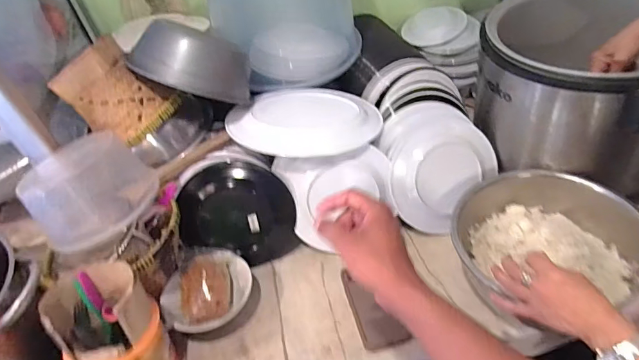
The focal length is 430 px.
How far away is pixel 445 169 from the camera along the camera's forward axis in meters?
0.807

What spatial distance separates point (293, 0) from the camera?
0.900 metres

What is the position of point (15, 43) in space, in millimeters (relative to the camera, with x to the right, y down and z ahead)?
(-490, -221, 695)

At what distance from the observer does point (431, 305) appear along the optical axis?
1.258 feet

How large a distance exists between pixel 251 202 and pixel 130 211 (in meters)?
0.207

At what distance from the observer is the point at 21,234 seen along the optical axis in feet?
3.025

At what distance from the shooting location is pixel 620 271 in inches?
26.31

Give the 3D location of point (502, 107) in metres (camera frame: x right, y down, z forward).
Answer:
(0.335, -0.134, 0.772)

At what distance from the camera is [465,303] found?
2.367 feet

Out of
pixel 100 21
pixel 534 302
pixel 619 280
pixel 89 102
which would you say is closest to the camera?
pixel 534 302

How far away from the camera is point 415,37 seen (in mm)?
1104

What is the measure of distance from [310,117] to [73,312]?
49.4 centimetres

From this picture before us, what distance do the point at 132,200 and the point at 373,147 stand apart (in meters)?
0.427

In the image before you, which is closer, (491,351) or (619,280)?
(491,351)

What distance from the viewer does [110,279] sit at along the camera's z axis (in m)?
0.661

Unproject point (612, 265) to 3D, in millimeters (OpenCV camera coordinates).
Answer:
(469, 136, 677)

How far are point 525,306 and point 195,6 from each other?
0.978 meters

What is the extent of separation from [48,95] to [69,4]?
266 millimetres

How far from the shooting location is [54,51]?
2.627 feet

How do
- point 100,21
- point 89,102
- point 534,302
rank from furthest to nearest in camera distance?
point 100,21 > point 89,102 > point 534,302

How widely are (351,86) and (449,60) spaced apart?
11.13 inches

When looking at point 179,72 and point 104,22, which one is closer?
point 179,72
